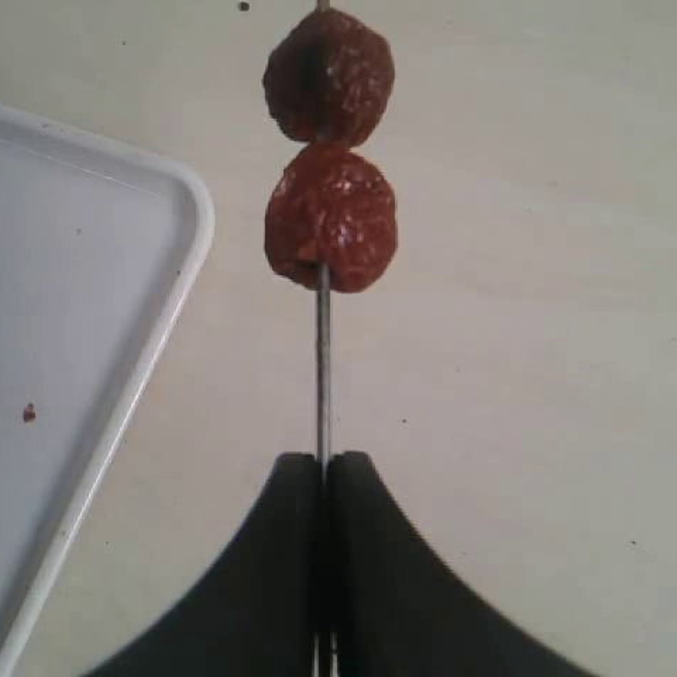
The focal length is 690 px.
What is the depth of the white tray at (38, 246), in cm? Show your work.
Actual size ≈ 19.8 cm
Edge pixels: (40, 117), (40, 610)
Size in pixels = 610 − 117 = 493 px
Depth = focal length × actual size / size in pixels = 690 × 19.8 / 493 = 27.7 cm
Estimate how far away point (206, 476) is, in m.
0.249
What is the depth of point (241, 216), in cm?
27.4
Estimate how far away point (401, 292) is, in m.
0.250
